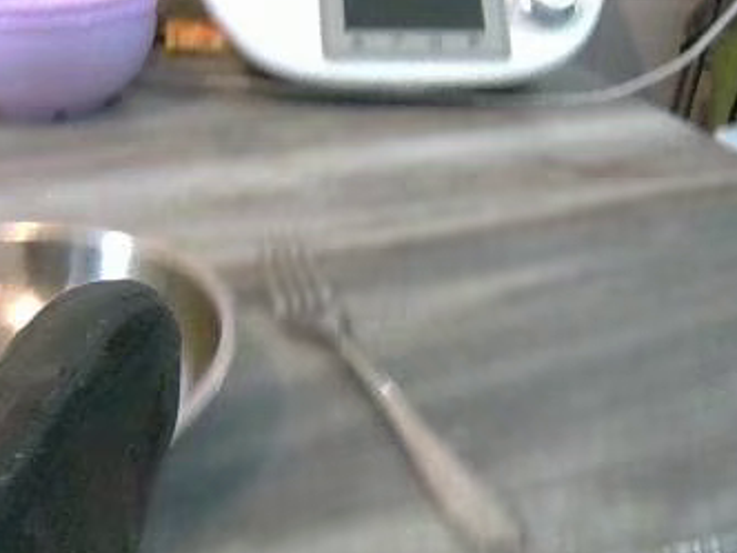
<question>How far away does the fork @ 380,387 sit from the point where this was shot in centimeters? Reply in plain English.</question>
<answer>Roughly 28.3 centimetres.</answer>
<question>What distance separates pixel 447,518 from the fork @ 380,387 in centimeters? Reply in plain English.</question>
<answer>5.9 centimetres or so.</answer>
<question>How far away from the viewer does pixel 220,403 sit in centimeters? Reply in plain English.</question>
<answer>About 27.6 centimetres from the camera.</answer>
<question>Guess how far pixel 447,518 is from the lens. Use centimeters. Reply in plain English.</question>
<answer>That's 23.4 centimetres.</answer>
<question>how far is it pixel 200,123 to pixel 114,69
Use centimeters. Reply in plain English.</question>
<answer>Straight line: 5.8 centimetres.</answer>
